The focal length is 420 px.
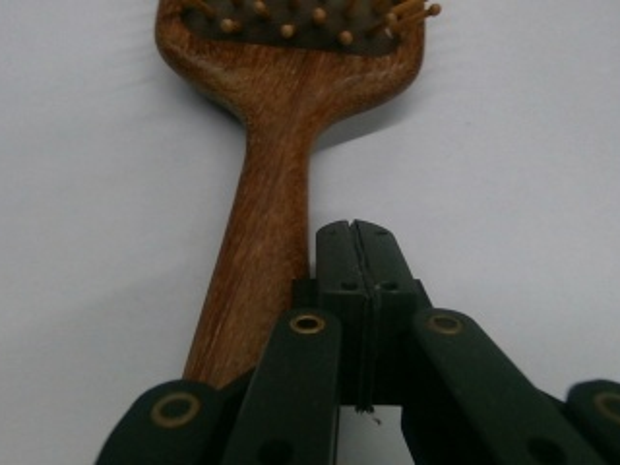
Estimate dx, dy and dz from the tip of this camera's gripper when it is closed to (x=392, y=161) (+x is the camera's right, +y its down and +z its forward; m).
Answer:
(0.015, -0.028, 0.014)

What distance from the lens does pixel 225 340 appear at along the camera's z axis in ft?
0.268

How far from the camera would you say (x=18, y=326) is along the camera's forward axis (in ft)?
0.331

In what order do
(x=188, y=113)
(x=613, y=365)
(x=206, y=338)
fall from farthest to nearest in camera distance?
(x=188, y=113)
(x=613, y=365)
(x=206, y=338)

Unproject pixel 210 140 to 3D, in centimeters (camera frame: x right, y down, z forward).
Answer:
(-3.0, -2.7, 12.5)

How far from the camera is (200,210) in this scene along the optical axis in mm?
116

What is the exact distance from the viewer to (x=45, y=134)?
12.1 cm

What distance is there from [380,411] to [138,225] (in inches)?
3.03

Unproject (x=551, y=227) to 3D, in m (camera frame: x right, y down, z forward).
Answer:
(0.070, -0.001, 0.122)

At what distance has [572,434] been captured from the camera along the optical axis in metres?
0.047

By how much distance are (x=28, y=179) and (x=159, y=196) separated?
3.7 cm

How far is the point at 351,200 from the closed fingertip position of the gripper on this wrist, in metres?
0.018

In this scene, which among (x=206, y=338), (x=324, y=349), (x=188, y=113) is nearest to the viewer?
(x=324, y=349)

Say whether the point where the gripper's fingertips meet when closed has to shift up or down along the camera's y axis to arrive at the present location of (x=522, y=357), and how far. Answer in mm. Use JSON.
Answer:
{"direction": "down", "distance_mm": 26}

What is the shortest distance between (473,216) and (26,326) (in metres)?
0.121

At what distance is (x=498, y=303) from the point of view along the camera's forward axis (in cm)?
11.2

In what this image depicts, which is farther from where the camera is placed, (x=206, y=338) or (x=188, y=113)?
(x=188, y=113)

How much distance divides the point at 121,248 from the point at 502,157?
0.115 m

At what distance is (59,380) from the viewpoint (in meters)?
0.097

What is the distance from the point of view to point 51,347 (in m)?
0.099

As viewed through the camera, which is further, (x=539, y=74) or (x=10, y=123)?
(x=539, y=74)

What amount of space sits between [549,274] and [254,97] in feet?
0.303

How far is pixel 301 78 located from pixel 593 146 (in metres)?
0.098

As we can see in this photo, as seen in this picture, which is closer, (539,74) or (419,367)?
(419,367)

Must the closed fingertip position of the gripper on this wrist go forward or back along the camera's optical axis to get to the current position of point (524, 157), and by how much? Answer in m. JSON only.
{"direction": "forward", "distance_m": 0.018}

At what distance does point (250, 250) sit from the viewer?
0.088 meters

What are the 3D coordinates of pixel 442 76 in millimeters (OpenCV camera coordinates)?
(45, -52, 141)
